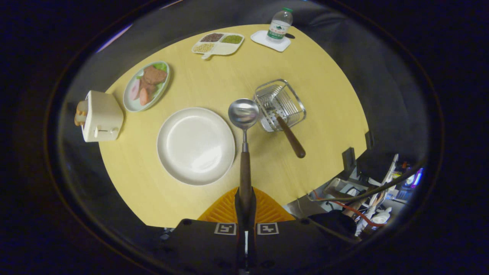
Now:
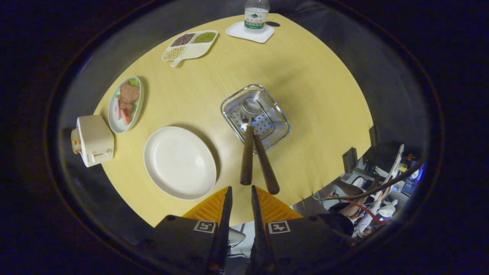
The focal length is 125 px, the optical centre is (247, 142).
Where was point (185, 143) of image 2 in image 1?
[205, 126]
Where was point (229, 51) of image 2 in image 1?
[253, 55]
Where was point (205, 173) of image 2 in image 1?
[223, 155]
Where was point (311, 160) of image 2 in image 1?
[316, 154]
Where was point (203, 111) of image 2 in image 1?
[226, 100]
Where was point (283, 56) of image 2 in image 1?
[296, 65]
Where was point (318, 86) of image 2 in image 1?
[323, 92]
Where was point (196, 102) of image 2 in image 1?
[221, 92]
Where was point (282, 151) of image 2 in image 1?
hidden
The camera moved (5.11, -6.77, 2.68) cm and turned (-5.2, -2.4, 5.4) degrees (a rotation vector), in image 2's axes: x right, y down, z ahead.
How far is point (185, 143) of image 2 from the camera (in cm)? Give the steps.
Match in image 1: (205, 126)
Lens distortion: too large to triangulate
Depth by eye ≈ 27.7 cm
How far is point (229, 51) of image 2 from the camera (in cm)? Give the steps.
Match in image 1: (253, 55)
Lens distortion: too large to triangulate
Depth by eye ≈ 26.1 cm
